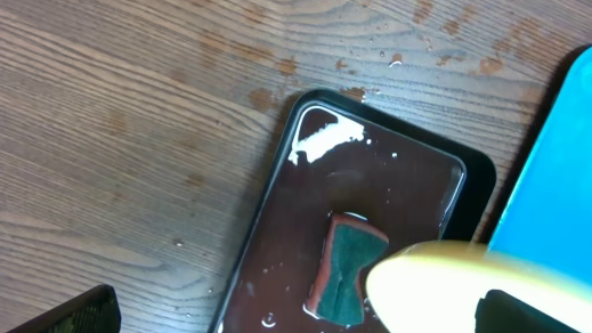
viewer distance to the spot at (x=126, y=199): 336 millimeters.
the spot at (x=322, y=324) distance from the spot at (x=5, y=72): 364 millimeters.
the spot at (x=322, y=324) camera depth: 355 millimeters.
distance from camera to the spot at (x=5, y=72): 320 millimeters.
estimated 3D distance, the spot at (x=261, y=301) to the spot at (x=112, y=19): 286 millimeters.
